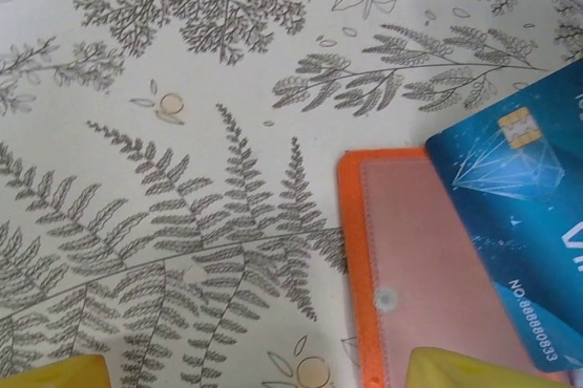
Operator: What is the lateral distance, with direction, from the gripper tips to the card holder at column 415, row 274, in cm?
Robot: Should be 5 cm to the right.
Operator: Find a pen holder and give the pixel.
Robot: No pen holder in view, so I can't say.
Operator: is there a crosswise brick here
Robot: No
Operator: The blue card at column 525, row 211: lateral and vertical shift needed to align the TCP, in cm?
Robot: 8 cm to the right and 2 cm up should do it.
